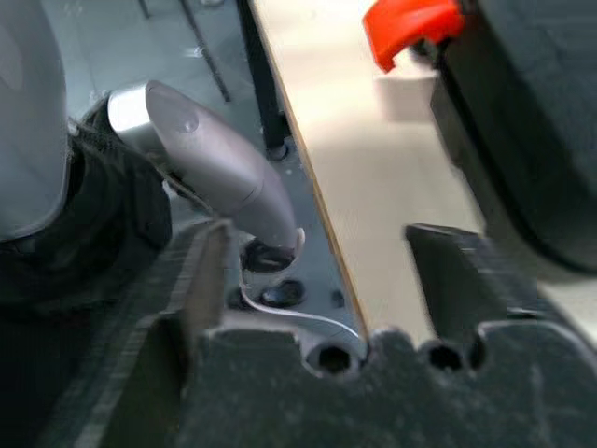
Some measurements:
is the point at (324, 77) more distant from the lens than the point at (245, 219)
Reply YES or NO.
NO.

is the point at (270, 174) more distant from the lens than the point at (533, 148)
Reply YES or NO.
YES.

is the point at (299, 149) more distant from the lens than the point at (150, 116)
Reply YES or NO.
NO.

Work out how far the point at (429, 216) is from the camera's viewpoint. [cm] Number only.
17.5

